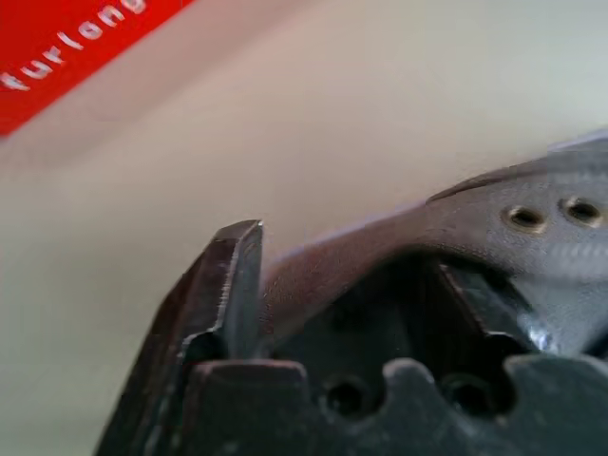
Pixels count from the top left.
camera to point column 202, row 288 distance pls About 6.9 centimetres
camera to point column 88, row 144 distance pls About 14.3 centimetres
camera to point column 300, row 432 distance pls About 4.9 centimetres
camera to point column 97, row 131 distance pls About 14.3 centimetres
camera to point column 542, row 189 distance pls About 8.6 centimetres
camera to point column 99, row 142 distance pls About 14.3 centimetres
